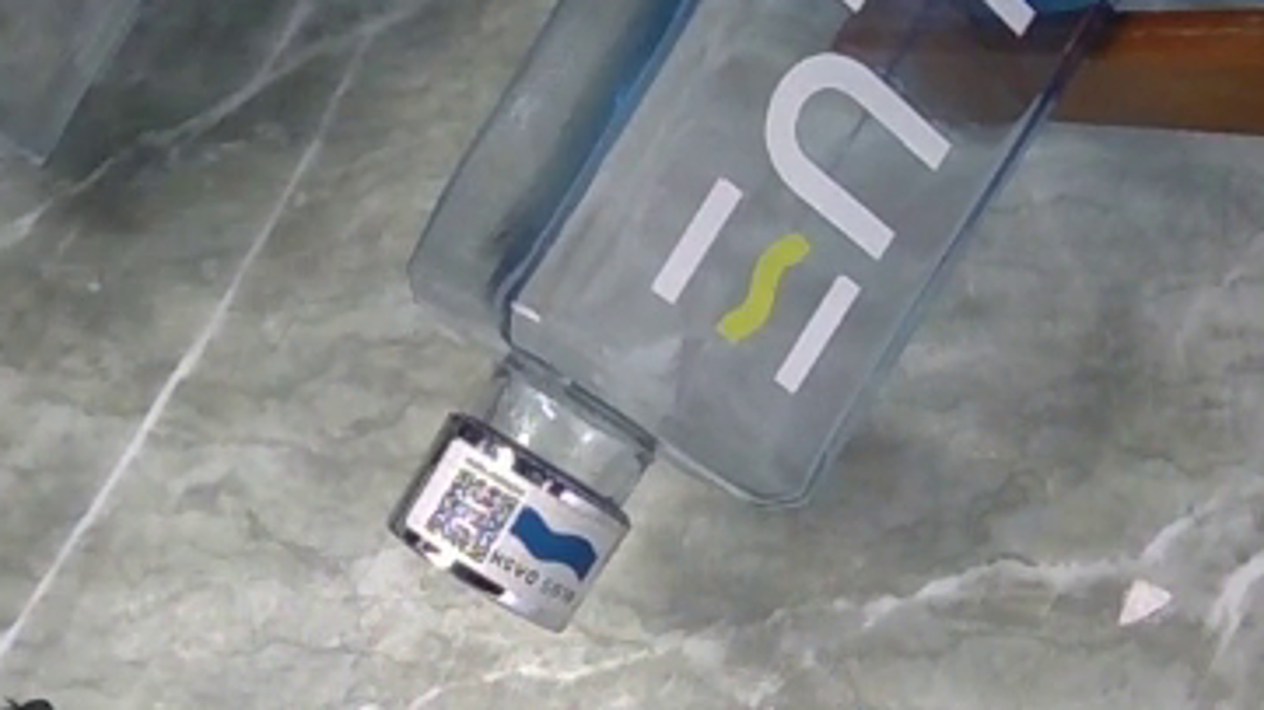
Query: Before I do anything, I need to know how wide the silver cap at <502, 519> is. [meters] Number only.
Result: 0.022
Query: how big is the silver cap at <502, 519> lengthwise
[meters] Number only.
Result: 0.032
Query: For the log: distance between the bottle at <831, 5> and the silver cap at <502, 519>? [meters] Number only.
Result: 0.086
